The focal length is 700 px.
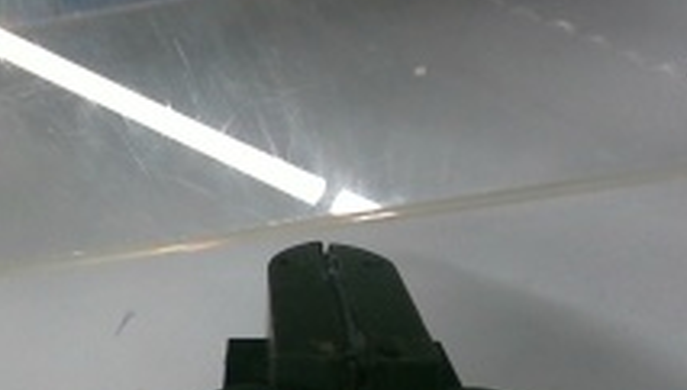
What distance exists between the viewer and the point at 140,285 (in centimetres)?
15.8

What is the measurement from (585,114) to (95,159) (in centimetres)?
11.7

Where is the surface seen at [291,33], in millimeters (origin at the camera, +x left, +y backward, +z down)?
(13, -180, -40)

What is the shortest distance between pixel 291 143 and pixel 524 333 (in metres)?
0.067

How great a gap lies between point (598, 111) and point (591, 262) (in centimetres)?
3.3

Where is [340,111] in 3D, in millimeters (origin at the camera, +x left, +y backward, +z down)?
(1, -166, -19)

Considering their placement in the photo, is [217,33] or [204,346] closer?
[204,346]

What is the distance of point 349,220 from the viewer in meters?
0.149

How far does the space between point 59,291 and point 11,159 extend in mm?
47

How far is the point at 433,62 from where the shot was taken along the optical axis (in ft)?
0.541

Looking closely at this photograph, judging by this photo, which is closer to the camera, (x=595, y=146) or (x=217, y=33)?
(x=595, y=146)

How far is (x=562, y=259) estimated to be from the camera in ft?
0.451

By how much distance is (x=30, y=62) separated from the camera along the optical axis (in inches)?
7.91

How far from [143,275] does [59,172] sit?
4.3 cm

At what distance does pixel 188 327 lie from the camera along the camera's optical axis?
150mm

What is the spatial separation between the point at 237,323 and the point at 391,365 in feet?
0.241

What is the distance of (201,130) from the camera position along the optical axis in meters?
0.174

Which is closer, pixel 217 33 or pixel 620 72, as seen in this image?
pixel 620 72

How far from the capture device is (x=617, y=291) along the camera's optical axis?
5.20 inches

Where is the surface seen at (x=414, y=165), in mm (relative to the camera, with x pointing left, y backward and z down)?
(-15, -155, -6)

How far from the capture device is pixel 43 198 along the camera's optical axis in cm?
17.7
